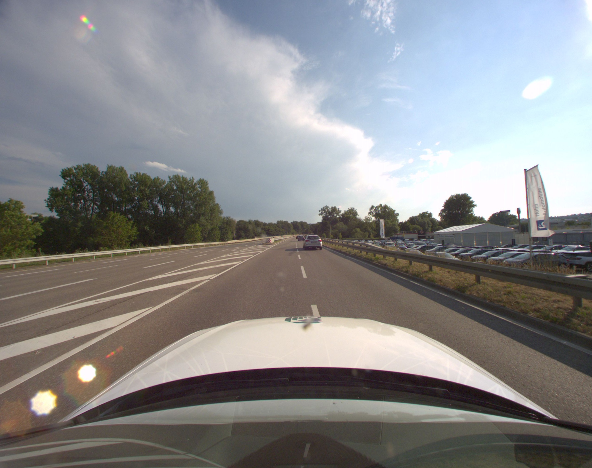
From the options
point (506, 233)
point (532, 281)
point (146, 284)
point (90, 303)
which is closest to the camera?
point (532, 281)

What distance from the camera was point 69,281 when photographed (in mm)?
8941

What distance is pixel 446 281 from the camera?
242 inches

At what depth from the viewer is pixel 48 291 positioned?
7107 millimetres

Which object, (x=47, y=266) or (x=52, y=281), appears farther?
(x=47, y=266)

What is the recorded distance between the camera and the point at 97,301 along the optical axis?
5368 mm

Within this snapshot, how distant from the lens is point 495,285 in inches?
211

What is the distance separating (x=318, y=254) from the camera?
17325 millimetres

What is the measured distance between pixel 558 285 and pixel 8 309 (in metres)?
11.3

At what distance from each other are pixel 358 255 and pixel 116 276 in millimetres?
12709

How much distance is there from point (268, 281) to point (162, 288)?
3.09 metres

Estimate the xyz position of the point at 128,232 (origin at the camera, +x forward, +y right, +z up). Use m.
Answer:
(41.31, -32.01, 0.11)

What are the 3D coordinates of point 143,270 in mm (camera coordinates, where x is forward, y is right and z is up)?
(11260, -7945, -1890)

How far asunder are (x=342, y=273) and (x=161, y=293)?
604 cm

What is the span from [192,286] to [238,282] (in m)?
1.36

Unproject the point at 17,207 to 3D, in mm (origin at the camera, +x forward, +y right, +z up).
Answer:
(25263, -32288, 2876)

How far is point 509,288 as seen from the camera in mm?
4987

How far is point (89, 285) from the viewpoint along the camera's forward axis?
7.64m

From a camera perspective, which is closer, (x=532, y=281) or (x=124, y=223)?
(x=532, y=281)

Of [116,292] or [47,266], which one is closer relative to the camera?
[116,292]

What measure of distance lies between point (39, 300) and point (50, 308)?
1.61m

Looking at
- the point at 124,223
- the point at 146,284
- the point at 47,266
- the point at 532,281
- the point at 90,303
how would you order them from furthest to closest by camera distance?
the point at 124,223 → the point at 47,266 → the point at 146,284 → the point at 90,303 → the point at 532,281

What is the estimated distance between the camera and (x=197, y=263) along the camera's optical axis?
13.0m
